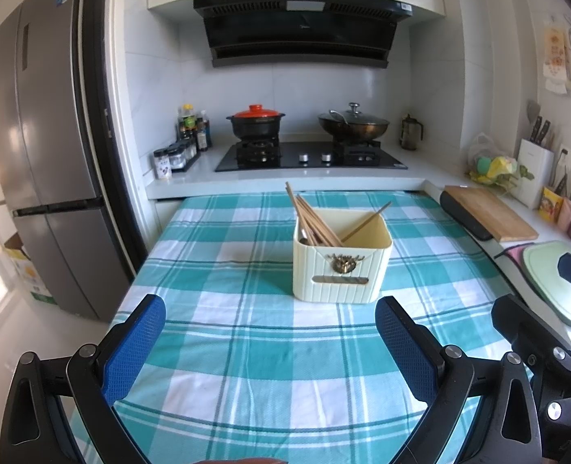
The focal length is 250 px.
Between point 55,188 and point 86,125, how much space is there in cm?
36.2

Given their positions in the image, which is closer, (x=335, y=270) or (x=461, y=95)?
(x=335, y=270)

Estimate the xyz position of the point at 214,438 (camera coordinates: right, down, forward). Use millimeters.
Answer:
(-85, 264, 231)

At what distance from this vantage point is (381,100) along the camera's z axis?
117.7 cm

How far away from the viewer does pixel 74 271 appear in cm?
93.2

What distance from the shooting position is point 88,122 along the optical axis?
57.9cm

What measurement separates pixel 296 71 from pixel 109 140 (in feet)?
3.119

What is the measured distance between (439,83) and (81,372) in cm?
135.4

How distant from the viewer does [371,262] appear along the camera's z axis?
0.380 metres

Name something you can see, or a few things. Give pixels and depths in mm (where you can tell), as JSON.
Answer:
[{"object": "red-lidded pot", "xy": [256, 121], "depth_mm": 923}, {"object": "fridge", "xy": [47, 168]}, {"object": "wooden board", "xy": [489, 212]}, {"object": "wok", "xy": [352, 125], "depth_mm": 888}, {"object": "teal checked tablecloth", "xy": [254, 347], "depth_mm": 362}, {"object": "cream ribbed utensil holder", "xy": [342, 266], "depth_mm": 386}]

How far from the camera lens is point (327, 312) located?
1.384 feet

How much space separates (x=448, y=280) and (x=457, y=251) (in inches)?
5.21

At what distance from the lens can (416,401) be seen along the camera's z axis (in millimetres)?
261

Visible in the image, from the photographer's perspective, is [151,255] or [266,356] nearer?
[266,356]

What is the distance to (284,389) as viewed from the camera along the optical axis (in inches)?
11.84

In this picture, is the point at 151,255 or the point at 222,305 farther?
the point at 151,255

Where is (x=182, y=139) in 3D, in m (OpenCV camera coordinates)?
(-0.461, -0.417, 1.013)

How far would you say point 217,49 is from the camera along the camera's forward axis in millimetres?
911
